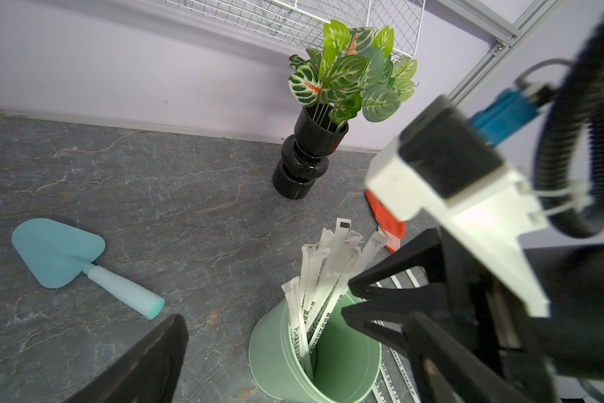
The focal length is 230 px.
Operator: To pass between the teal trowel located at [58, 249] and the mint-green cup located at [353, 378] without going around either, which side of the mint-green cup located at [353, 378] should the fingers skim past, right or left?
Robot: left
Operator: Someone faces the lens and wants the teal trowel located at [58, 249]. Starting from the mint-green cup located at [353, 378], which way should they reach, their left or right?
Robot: right
